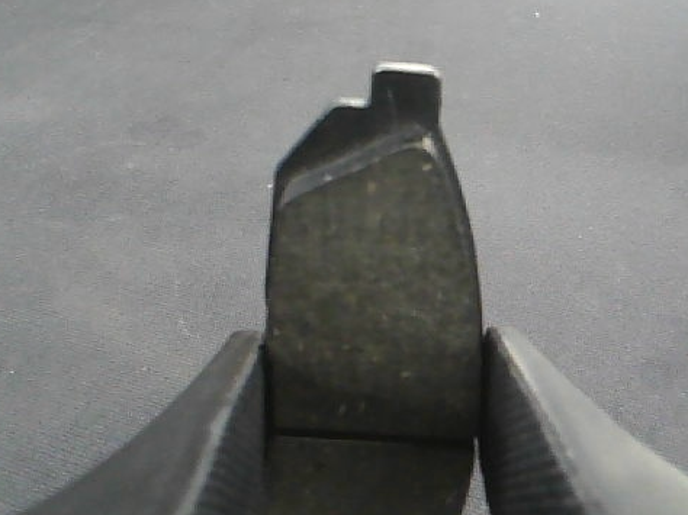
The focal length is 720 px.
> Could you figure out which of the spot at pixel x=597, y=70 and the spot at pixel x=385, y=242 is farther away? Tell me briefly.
The spot at pixel x=597, y=70 is further away.
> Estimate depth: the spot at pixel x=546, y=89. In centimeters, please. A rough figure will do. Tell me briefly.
The spot at pixel x=546, y=89 sits about 68 cm away.
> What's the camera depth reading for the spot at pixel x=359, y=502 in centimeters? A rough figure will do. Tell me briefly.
Depth: 13 cm.
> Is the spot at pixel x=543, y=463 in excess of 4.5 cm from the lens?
yep
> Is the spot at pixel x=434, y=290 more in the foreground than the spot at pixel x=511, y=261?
yep
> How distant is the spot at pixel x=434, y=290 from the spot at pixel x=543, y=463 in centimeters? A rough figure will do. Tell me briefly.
roughly 4 cm
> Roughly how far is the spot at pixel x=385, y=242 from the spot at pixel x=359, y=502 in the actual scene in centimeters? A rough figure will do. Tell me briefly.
It's about 5 cm.
